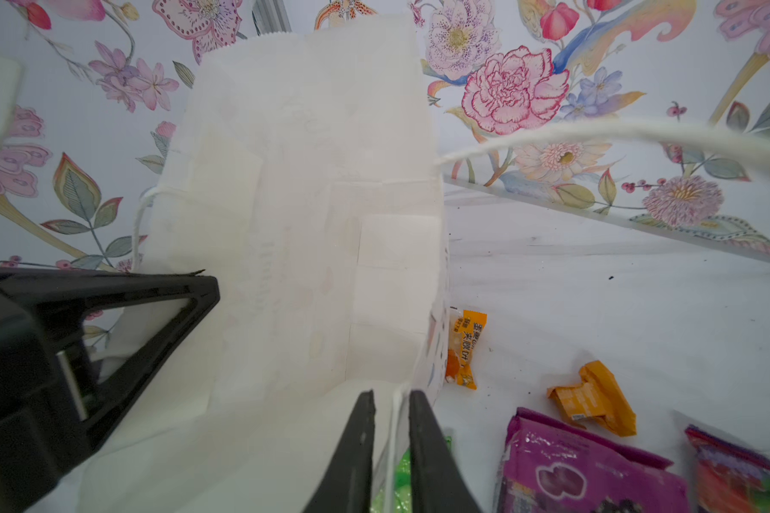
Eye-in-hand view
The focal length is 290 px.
gripper needs to line up with the purple grape pack at column 566, row 471 — move left or right?
right
In the camera image, is the purple grape pack at column 566, row 471 up or down from the small orange pack at column 466, row 323?
down
Which side of the small orange pack at column 466, row 323 are the gripper jaws on in the image, right or left?
left
depth check: moving the purple grape pack at column 566, row 471 to the small orange pack at column 466, row 323, does it go closer to the camera or farther from it?
farther
